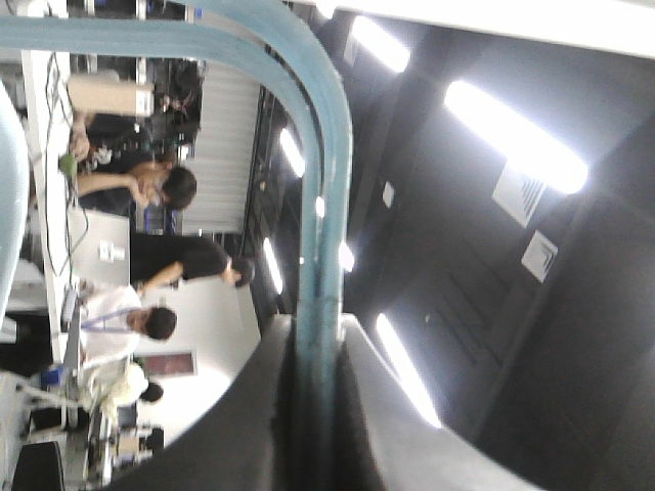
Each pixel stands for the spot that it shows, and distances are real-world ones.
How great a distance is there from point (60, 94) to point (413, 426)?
6.208ft

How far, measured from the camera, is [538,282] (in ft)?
9.777

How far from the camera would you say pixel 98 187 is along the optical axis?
90.36 inches

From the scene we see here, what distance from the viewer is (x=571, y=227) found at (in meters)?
2.780

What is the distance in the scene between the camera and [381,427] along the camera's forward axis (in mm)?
68

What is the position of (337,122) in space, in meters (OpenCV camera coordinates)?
(0.004, -0.020, 0.097)

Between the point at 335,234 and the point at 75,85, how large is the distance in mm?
2020

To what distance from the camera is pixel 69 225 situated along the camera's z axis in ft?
6.087

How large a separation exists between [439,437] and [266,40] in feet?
0.228

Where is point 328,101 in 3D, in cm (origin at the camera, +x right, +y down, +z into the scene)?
(0.2, -2.3, 9.5)

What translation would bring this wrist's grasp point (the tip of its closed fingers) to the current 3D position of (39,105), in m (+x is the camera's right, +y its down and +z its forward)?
(-0.781, -0.364, 1.314)

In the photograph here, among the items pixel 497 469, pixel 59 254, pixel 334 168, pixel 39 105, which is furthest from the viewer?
pixel 59 254

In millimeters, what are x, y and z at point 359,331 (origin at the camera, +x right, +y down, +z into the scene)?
(8, 20, 95)

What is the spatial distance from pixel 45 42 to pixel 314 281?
3.19 inches

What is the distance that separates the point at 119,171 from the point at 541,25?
184.7cm

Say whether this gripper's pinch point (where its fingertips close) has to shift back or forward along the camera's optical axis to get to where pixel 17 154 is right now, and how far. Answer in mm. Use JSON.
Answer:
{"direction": "forward", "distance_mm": 68}

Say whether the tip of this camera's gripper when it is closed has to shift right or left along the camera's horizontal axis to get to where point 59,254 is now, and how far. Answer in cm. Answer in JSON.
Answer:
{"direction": "left", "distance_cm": 90.9}

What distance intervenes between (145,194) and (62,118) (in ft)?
2.140

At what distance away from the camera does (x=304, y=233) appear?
10.5 cm

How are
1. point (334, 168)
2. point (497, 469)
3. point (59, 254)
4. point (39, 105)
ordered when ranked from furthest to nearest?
point (59, 254) → point (39, 105) → point (334, 168) → point (497, 469)

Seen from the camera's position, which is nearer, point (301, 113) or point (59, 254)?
point (301, 113)

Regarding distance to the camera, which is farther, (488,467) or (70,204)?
(70,204)

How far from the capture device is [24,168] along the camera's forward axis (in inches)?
7.77

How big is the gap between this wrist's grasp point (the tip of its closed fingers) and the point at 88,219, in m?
1.977

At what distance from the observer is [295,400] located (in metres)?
0.089

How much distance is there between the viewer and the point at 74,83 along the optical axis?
184.3cm
